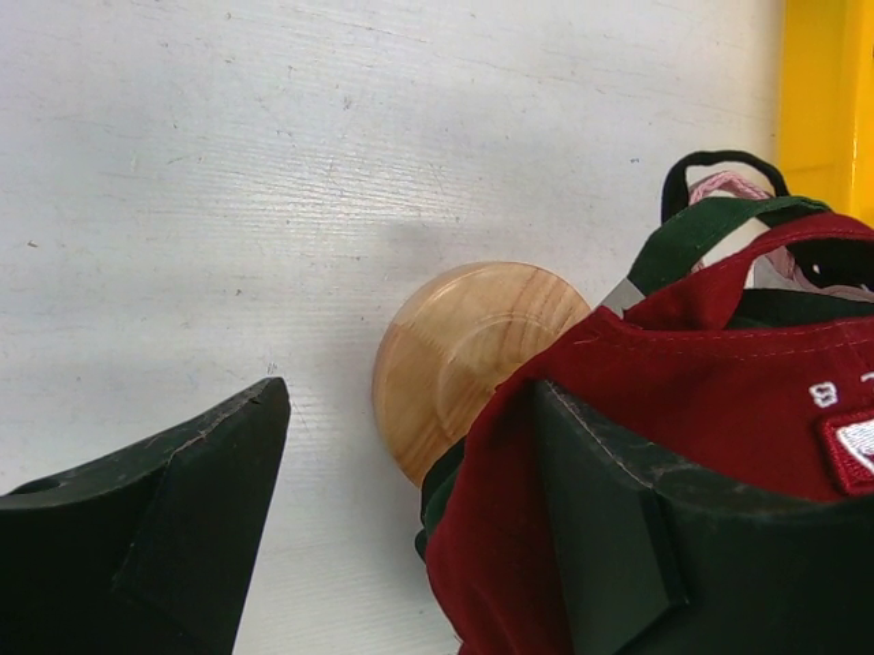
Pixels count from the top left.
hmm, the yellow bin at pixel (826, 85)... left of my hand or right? right
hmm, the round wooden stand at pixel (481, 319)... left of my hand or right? right
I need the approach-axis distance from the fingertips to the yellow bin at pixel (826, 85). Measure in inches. about 10.9 in
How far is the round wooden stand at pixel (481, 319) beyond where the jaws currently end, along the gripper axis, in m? about 0.121 m
